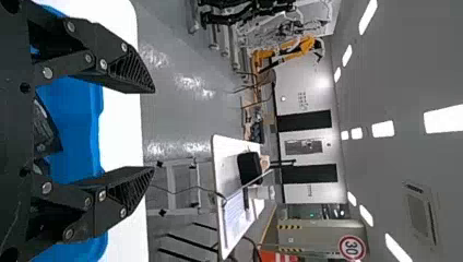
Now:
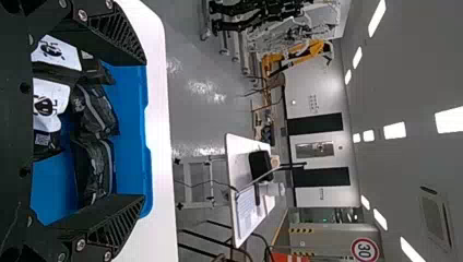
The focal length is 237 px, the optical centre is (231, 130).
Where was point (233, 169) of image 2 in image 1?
[220, 174]
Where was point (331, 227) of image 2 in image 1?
[318, 224]
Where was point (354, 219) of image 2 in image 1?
[340, 215]
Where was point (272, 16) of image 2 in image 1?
[263, 10]
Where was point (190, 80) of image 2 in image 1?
[176, 75]
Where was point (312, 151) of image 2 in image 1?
[301, 147]
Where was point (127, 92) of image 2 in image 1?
[74, 94]
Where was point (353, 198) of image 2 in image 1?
[340, 194]
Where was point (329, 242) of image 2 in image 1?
[316, 239]
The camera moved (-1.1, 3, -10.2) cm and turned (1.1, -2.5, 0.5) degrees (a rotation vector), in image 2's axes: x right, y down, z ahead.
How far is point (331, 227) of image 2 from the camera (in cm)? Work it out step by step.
In image 1: (318, 224)
Lens distortion: small
Corrected for the turn = (318, 224) rotated by (-1.1, 2.5, -0.5) degrees = (332, 230)
Parallax in y = 230 - 227 = 3 px, too small to triangulate
Depth by eye ≈ 719.5 cm
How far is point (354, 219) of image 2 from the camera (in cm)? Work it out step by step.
In image 1: (340, 215)
Lens distortion: small
Corrected for the turn = (340, 215) rotated by (-1.1, 2.5, -0.5) degrees = (354, 221)
Parallax in y = 221 - 219 = 2 px, too small to triangulate
Depth by eye ≈ 829.4 cm
